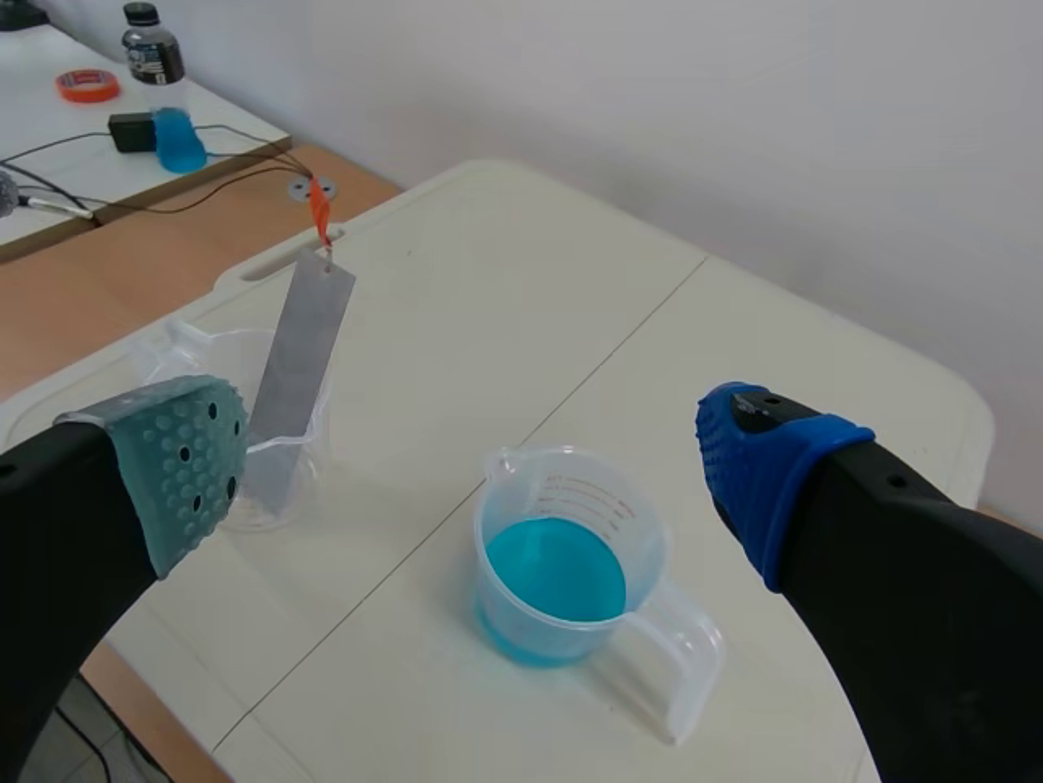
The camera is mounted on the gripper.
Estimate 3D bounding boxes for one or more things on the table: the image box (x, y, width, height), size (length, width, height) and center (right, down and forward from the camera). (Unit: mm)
- measuring cup: [474, 445, 251, 297], [131, 89, 83], [36, 96, 322] mm

